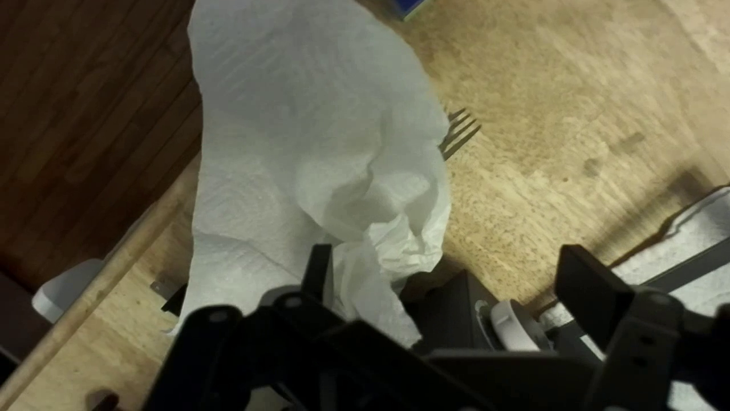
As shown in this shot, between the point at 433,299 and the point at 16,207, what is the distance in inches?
60.97

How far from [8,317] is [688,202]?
5.501 ft

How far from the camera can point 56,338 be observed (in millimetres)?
348

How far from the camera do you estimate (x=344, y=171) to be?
25.9 cm

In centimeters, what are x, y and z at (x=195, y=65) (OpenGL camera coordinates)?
(-10.4, 8.5, -25.2)

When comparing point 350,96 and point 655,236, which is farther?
point 655,236

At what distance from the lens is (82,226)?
1316 millimetres

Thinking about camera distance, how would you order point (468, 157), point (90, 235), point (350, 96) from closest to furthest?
point (350, 96)
point (468, 157)
point (90, 235)

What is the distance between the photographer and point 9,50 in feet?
3.860

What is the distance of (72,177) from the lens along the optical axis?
127.3cm

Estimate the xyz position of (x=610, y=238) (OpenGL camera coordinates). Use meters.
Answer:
(0.169, -0.022, -0.292)

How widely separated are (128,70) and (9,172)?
0.520m

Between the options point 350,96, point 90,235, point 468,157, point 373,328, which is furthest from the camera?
point 90,235

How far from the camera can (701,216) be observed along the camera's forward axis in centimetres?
28.0

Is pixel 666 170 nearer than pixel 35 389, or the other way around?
pixel 666 170

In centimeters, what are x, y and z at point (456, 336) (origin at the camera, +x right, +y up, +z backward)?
(4.8, -7.0, -22.6)

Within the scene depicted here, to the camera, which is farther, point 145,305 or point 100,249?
point 100,249

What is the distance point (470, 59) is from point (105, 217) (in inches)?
53.70

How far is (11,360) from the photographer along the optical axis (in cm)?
118.4

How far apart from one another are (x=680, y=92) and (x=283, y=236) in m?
0.271

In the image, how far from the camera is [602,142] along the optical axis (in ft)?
0.903

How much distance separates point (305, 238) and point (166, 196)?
113 mm

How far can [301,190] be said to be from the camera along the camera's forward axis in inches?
9.88
